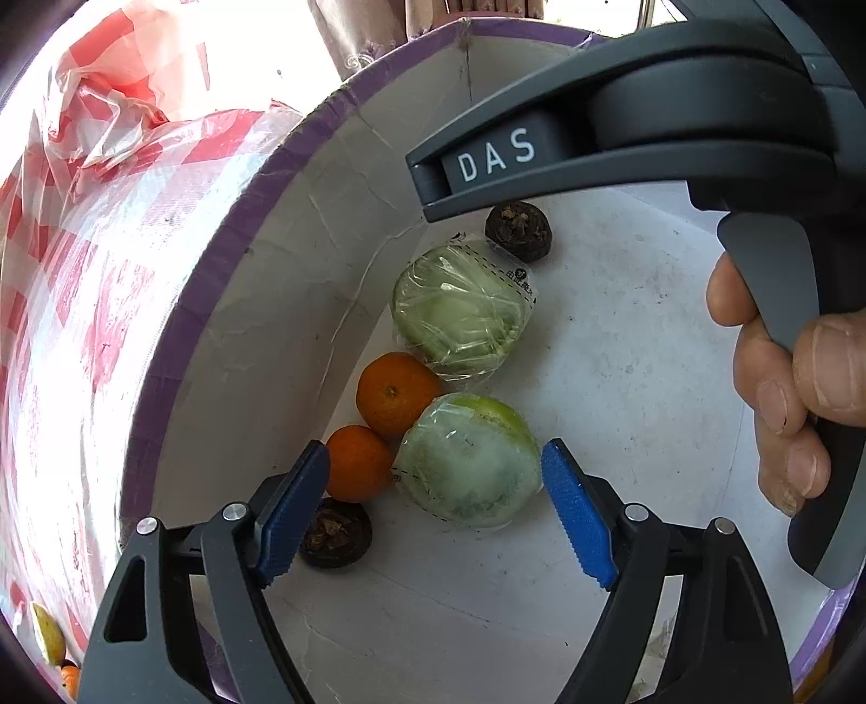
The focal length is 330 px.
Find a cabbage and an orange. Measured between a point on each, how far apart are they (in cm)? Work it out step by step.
Cabbage: pixel (467, 463), depth ≈ 12.5 cm
Orange: pixel (395, 387), depth ≈ 14.7 cm
Gap across the image ≈ 4.1 cm
Depth gap = 14.7 - 12.5 = 2.2 cm
Distance = sqrt(gap across the image^2 + depth gap^2) = sqrt(4.1^2 + 2.2^2) = 4.7 cm
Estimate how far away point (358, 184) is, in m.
0.13
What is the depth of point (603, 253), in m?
0.18
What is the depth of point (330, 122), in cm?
10.3
